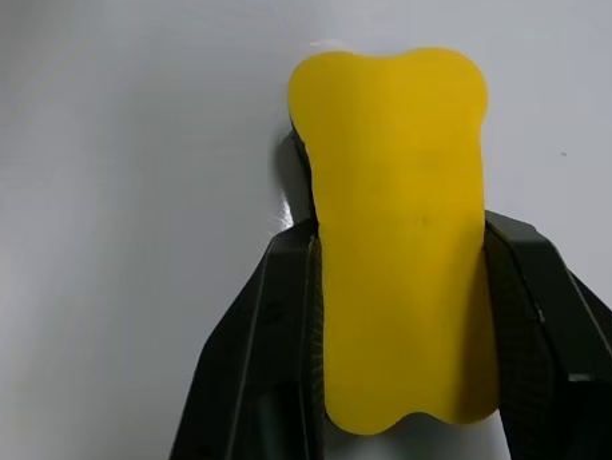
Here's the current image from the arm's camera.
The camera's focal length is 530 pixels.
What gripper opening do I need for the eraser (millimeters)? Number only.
27
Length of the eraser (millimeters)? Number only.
62
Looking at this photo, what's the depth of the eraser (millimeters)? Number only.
88
